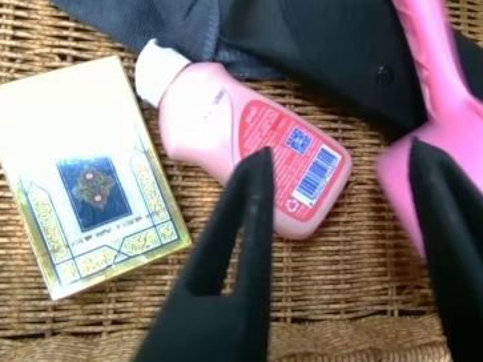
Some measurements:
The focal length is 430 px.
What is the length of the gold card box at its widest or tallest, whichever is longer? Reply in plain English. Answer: close to 9.5 centimeters
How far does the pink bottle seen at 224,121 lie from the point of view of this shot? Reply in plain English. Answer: Around 19.9 centimeters.
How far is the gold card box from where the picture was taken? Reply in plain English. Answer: Somewhere near 19.0 centimeters.
